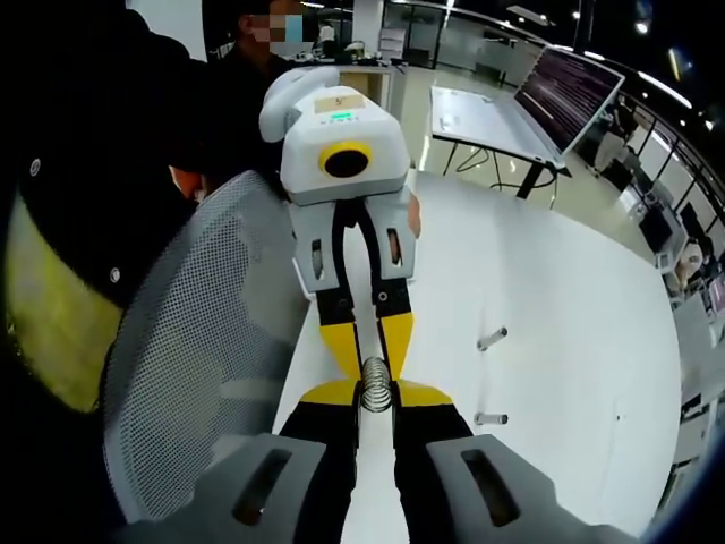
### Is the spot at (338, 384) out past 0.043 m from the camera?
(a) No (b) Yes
b

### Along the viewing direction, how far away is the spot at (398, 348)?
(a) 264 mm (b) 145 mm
b

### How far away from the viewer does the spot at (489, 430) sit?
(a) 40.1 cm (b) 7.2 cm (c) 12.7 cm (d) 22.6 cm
d

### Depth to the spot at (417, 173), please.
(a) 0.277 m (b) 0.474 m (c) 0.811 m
b

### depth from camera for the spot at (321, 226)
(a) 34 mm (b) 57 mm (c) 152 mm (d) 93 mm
c

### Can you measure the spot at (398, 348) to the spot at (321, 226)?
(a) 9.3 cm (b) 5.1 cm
a

